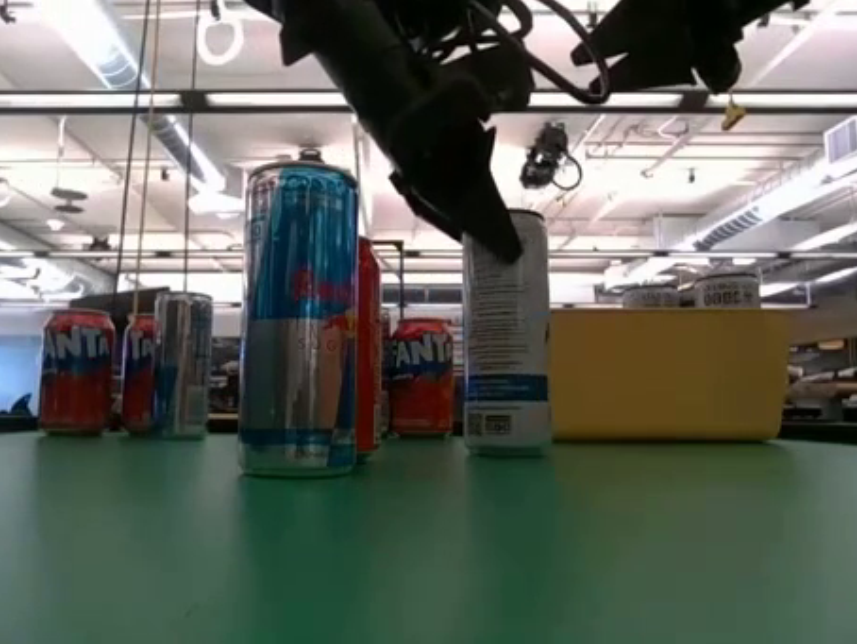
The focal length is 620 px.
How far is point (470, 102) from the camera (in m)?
0.328
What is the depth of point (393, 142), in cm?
33.4
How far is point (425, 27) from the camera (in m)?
0.428
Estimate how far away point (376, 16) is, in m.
0.399
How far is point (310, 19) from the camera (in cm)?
40.4
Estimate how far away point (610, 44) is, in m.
0.436
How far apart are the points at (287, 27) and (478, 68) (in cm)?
12.7
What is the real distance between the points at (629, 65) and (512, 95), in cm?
14.4
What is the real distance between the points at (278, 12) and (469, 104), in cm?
20.0
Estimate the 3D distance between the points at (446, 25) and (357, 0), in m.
0.066
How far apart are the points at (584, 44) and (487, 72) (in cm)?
11.1
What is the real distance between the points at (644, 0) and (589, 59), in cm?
4.8
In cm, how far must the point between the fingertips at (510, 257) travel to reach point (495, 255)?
3.4
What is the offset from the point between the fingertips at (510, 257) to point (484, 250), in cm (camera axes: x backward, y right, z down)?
-3.4, -1.2, -1.0
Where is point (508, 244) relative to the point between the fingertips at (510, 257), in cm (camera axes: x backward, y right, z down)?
3.8, -1.0, -0.3
